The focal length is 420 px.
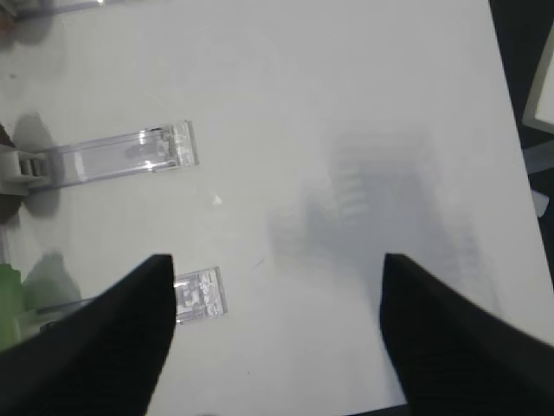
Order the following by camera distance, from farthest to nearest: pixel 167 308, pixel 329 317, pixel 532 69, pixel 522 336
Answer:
pixel 532 69, pixel 329 317, pixel 167 308, pixel 522 336

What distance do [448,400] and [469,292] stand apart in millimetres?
299

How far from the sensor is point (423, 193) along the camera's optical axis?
1.158 feet

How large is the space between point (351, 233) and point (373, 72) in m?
0.137

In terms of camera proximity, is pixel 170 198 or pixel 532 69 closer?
pixel 170 198

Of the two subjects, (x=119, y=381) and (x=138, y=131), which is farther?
(x=138, y=131)

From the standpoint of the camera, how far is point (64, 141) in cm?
35.1

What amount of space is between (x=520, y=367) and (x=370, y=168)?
0.295 m

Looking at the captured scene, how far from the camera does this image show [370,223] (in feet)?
1.152

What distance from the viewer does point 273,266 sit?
34.8cm

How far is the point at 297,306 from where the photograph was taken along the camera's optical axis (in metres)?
0.346

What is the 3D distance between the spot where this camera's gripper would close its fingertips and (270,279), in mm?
229

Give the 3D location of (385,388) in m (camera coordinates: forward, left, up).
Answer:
(0.343, -0.085, -0.156)

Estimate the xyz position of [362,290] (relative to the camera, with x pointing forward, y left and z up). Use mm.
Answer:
(347, -68, -79)

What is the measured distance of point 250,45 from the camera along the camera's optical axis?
0.357 metres

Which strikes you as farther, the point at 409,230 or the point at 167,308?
the point at 409,230

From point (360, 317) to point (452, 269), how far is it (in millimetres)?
85

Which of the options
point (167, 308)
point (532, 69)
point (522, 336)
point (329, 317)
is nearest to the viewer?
point (522, 336)

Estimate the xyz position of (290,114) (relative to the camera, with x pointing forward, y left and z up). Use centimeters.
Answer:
(35.5, -0.9, 6.7)

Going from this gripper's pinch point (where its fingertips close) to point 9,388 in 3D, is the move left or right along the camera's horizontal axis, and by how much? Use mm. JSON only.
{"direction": "left", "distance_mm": 36}

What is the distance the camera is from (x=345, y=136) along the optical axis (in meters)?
0.355

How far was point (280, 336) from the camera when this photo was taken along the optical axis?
1.128ft

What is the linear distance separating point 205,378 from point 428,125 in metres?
0.277

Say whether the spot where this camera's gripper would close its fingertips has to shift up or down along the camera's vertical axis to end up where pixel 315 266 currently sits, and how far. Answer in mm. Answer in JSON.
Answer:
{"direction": "down", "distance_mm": 34}

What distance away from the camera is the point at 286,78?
35.7 cm

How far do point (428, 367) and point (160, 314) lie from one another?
64 mm

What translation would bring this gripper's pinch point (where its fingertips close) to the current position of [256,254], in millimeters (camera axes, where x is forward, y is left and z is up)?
(226, 18, -24)
